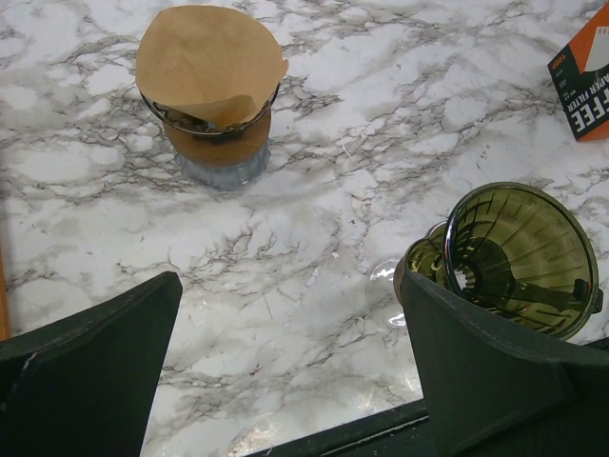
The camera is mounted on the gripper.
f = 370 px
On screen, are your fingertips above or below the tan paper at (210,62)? below
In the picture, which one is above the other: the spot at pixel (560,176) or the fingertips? the spot at pixel (560,176)
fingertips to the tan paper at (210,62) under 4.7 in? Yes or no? no
